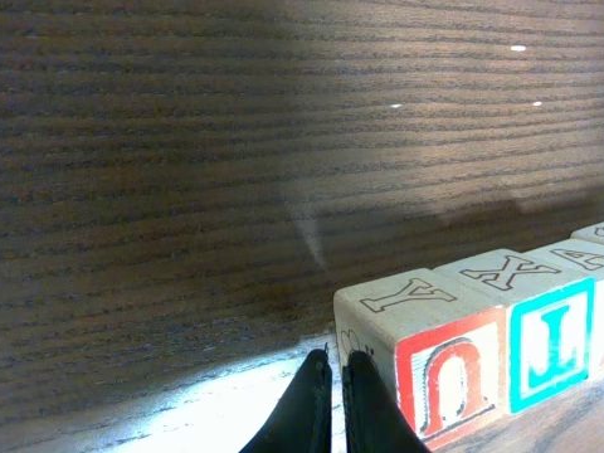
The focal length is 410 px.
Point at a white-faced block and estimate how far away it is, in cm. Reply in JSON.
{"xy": [545, 291], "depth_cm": 9.5}
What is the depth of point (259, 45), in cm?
8.6
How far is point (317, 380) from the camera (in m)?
0.08
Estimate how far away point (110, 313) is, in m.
0.08
